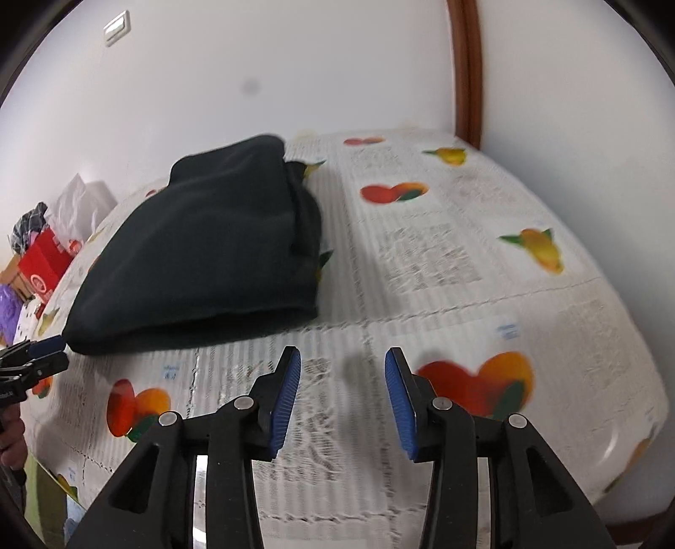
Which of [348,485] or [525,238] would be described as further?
[525,238]

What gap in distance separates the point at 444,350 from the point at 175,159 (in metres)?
0.696

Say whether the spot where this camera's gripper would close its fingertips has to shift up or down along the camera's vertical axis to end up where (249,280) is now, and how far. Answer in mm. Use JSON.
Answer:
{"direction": "up", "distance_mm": 40}

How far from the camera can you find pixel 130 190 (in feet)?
1.707

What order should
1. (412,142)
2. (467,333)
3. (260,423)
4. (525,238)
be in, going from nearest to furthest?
1. (260,423)
2. (467,333)
3. (525,238)
4. (412,142)

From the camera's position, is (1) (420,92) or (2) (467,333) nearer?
(2) (467,333)

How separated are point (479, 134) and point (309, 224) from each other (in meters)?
0.530

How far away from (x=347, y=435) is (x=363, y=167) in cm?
34.8

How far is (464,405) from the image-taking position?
12.5 cm

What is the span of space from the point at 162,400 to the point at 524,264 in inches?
12.35

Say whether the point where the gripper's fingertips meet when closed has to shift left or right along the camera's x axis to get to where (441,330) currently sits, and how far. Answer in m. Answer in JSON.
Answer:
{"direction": "right", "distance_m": 0.065}

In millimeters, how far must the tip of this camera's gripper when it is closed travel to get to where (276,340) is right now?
61

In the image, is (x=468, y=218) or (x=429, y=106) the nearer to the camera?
(x=468, y=218)

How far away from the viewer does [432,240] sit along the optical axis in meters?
0.222

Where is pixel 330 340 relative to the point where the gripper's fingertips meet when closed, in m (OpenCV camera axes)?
(-0.008, -0.001, 0.037)

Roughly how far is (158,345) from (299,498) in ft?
0.529

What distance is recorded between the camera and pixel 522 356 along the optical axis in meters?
0.136

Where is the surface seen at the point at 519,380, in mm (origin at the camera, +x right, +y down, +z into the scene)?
(112, 59, 126)

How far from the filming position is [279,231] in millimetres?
181

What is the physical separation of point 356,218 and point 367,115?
1.293ft

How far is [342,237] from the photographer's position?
0.240m

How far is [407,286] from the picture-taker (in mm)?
191

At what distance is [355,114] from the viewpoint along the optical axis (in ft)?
1.597

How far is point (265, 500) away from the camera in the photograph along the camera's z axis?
0.324 ft

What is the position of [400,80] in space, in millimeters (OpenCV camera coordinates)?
(131, -455, 428)

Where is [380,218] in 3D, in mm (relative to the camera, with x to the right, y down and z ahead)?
(40, -69, 255)

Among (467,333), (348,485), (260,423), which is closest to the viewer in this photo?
(260,423)
